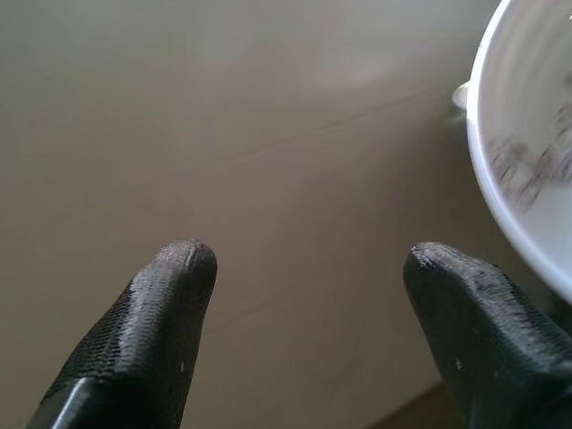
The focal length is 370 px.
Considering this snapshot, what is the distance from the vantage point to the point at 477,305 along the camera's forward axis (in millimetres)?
68

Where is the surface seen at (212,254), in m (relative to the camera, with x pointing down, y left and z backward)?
(0.010, 0.019, -0.096)

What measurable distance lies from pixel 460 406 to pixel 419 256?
33mm

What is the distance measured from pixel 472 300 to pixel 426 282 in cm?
2.0

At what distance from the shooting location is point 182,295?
7.4 centimetres

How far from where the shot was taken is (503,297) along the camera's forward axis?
0.067 meters

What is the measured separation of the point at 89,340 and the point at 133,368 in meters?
0.010

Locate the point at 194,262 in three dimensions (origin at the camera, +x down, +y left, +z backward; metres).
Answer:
(0.010, 0.020, -0.081)

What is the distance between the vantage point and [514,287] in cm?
6.9

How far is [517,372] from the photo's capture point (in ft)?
0.192

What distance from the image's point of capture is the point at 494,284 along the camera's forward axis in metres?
0.070

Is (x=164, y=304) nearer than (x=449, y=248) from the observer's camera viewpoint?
Yes

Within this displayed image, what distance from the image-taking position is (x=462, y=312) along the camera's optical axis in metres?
0.073

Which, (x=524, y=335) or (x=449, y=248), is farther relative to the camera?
(x=449, y=248)

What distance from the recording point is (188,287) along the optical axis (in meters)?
0.077

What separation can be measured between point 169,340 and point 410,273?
64 mm

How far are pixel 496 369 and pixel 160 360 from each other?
0.187ft

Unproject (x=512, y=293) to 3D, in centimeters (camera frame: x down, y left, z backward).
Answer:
(1.4, -4.1, -6.7)

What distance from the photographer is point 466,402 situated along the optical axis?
0.073 meters

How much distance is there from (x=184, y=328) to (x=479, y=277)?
0.060 meters
